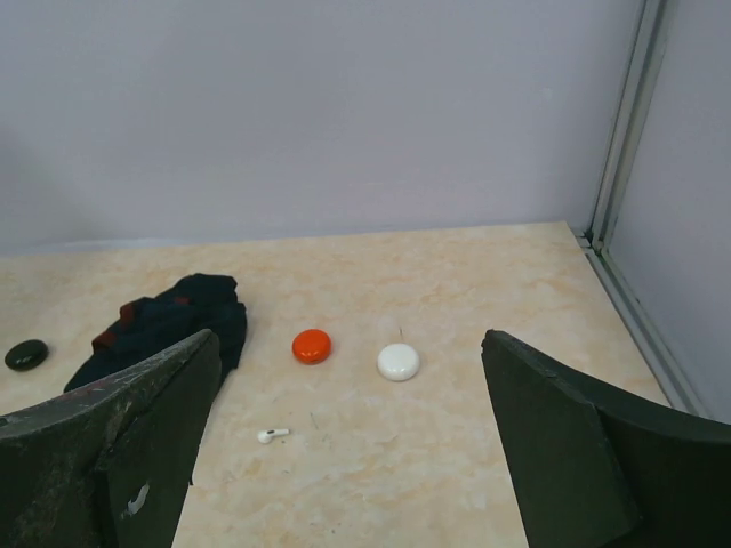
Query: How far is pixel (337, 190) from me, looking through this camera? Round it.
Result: about 74 cm
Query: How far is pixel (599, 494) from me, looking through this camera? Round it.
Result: about 8 cm
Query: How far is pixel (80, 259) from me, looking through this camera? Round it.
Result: about 80 cm
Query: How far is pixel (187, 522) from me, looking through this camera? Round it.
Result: about 41 cm
